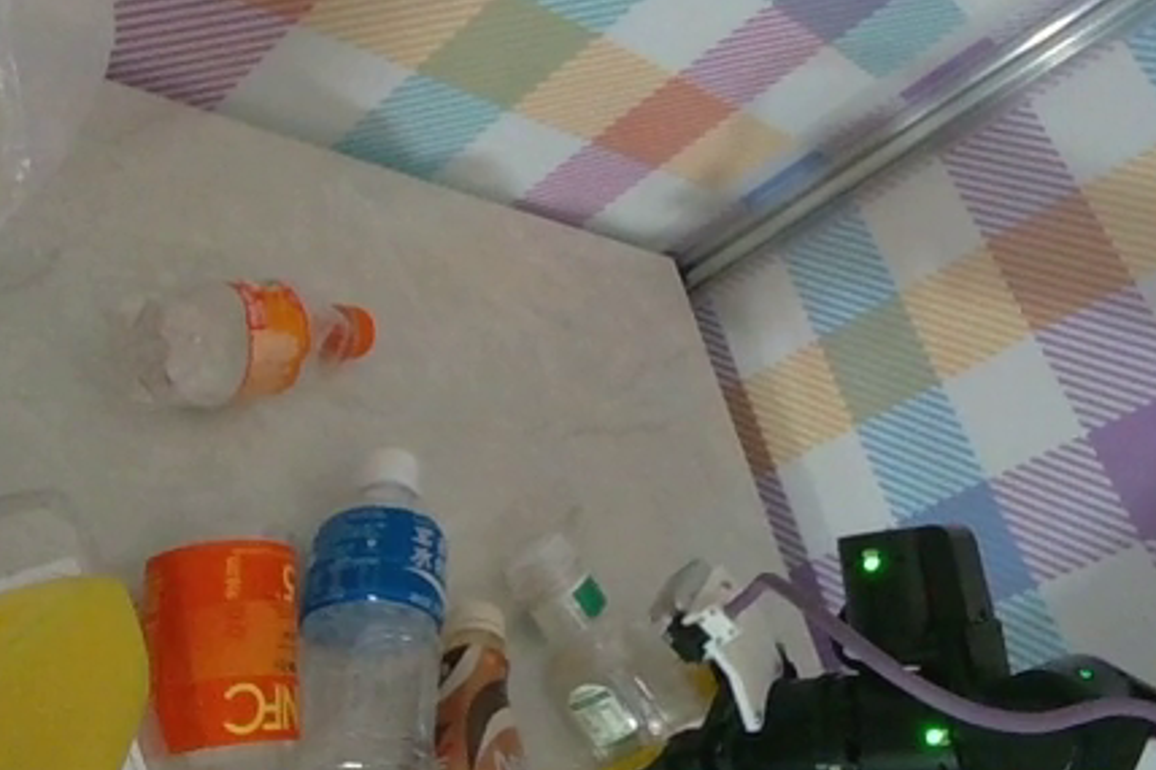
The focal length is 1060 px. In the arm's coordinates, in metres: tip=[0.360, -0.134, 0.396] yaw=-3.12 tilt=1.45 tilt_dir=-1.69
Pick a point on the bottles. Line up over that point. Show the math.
Bottles: at (374, 566)
Going straight down, the gripper lands: below the picture
Offset right in the picture ≈ 0.152 m
Offset up in the picture ≈ 0.241 m
Picture right, in the arm's axes = (cos(yaw), sin(yaw)) = (cos(-3.12), sin(-3.12)) = (-1.000, -0.022)
Picture up, in the arm's axes = (-sin(yaw), cos(yaw)) = (0.022, -1.000)
Move = offset right × picture right + offset up × picture up = 0.152 × (-1.000, -0.022) + 0.241 × (0.022, -1.000) = (-0.147, -0.244) m
Target = tip + move = (0.360, -0.134) + (-0.147, -0.244) = (0.213, -0.378) m
Distance to move = √((-0.147)² + (-0.244)²) = 0.285 m
Lined up before moving (within 0.02 m)? 0.285 ≥ 0.02, so no
